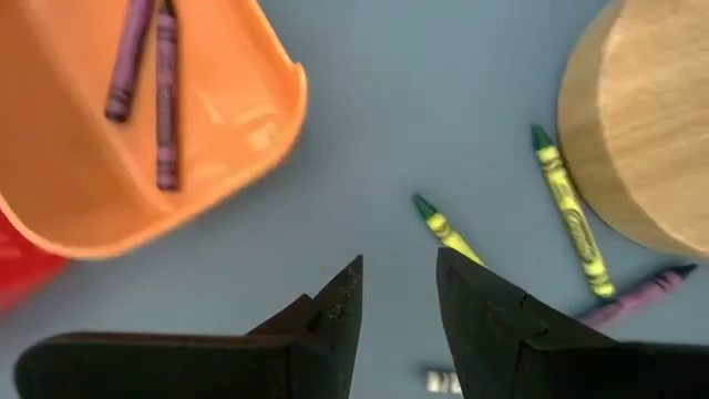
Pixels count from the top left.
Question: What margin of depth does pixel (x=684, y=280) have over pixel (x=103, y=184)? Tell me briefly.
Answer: It's 2.6 centimeters deeper.

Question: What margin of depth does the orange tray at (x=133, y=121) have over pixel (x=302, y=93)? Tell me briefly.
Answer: It's 5.6 centimeters deeper.

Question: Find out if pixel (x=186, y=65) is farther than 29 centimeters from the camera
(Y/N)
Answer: N

